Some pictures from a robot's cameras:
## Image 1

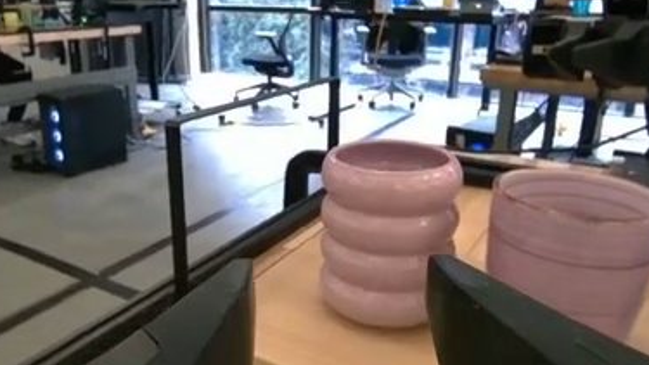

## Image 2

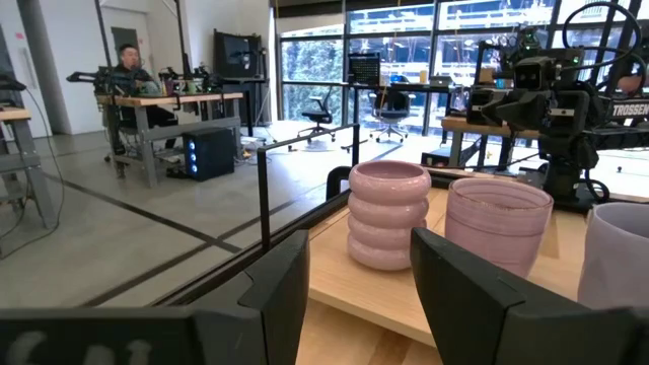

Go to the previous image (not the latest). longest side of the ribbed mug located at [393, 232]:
122 mm
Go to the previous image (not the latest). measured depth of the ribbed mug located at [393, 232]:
330 mm
